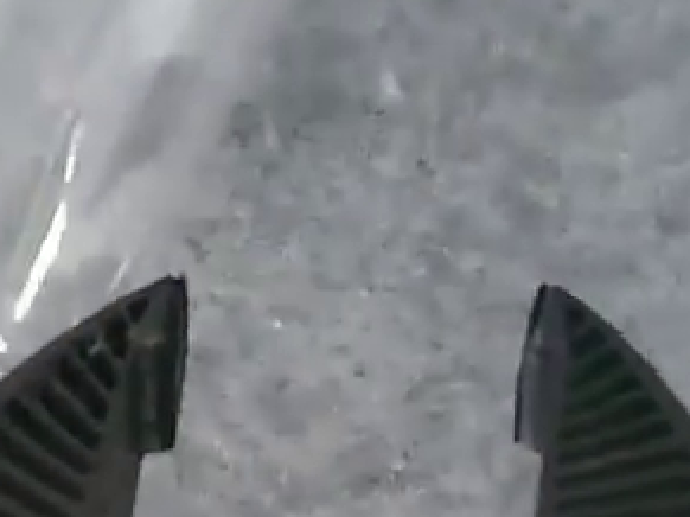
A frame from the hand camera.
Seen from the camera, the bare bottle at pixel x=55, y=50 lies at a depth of fourteen centimetres.
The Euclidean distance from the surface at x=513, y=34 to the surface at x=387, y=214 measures three centimetres.
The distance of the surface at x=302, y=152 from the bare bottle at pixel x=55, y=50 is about four centimetres.
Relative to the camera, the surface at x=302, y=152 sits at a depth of fourteen centimetres.
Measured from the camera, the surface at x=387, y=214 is fifteen centimetres away.
